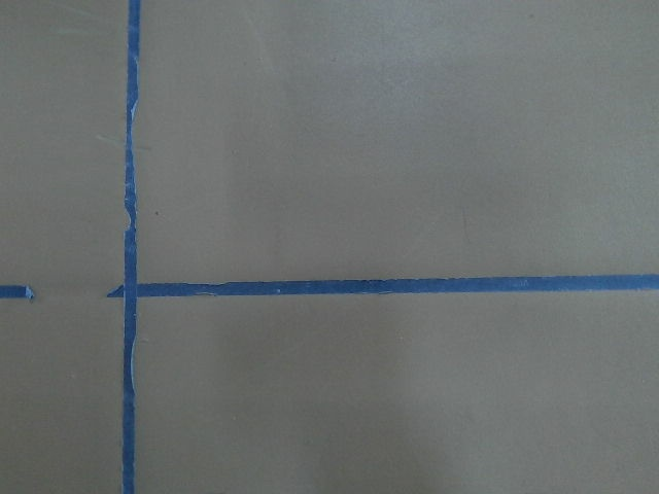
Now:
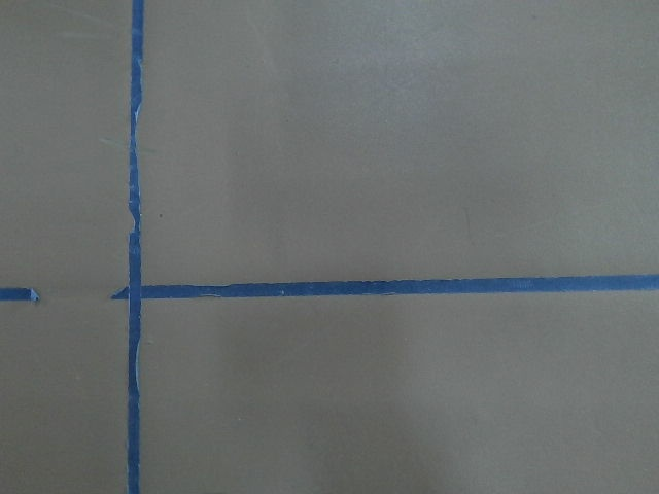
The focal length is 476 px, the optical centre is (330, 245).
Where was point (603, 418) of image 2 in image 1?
[599, 418]
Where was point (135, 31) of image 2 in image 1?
[131, 28]
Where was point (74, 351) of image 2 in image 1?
[69, 349]
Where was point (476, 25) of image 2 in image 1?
[473, 23]
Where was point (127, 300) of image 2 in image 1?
[122, 298]
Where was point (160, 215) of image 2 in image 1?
[156, 213]
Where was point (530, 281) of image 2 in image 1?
[527, 280]
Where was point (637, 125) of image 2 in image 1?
[635, 124]
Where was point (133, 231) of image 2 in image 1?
[129, 228]
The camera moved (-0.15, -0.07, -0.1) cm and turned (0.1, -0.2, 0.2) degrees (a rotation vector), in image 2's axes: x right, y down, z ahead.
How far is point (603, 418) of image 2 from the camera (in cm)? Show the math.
Same point in image 1: (599, 418)
Lens distortion: small
With the camera's turn undone = (599, 418) rotated by (-0.1, 0.2, -0.2) degrees = (602, 418)
Parallax in x = 602 - 603 = -1 px, too small to triangulate
Estimated depth ~ 31.4 cm
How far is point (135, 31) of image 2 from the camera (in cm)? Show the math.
Same point in image 1: (131, 28)
Lens distortion: small
With the camera's turn undone = (131, 28) rotated by (-0.1, 0.2, -0.2) degrees = (132, 30)
Parallax in x = 132 - 135 = -3 px, too small to triangulate
Estimated depth ~ 36.9 cm
